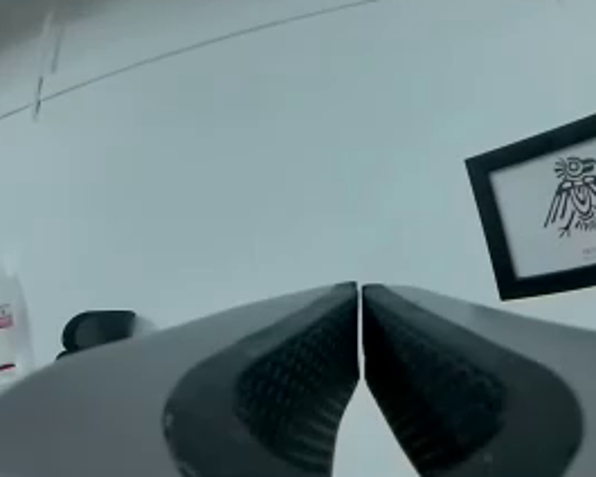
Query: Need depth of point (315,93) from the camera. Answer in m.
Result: 1.083
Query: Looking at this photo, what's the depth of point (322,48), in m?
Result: 1.074
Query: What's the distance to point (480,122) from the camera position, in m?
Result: 0.930
